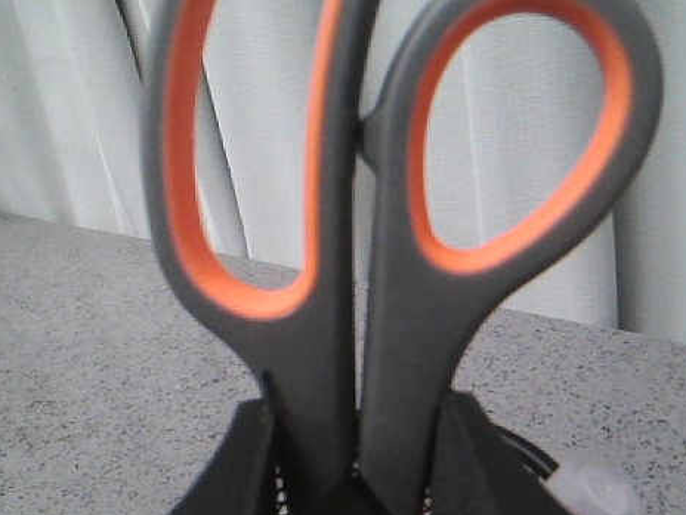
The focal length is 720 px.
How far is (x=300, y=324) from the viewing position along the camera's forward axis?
118mm

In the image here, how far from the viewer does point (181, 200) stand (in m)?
0.111

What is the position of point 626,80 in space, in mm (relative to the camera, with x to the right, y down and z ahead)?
(46, -29, 118)

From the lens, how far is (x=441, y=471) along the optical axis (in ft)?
0.325

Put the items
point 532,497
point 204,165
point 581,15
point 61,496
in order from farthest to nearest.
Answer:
point 204,165
point 61,496
point 581,15
point 532,497

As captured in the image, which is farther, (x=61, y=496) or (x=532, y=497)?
(x=61, y=496)

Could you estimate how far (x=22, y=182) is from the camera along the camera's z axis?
68.0 cm

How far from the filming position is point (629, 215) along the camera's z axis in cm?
37.7

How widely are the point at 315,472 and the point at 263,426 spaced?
2.2cm

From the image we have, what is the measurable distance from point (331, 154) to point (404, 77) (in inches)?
0.67

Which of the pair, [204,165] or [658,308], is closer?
[658,308]

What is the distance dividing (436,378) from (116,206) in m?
0.531

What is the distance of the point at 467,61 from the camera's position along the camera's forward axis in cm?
36.0

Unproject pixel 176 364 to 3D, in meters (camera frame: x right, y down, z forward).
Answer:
(-0.092, 0.059, 0.404)

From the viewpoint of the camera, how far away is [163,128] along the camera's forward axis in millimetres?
113

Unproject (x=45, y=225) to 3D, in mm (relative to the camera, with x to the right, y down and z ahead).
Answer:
(-272, -29, 670)

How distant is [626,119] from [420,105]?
35mm

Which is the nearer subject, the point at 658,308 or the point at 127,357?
the point at 658,308

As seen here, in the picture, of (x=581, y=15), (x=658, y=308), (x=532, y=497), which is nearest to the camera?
(x=532, y=497)

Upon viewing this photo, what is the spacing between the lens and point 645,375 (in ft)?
1.108

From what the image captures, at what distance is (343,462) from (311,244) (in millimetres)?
37

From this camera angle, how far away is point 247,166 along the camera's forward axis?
49.6 centimetres
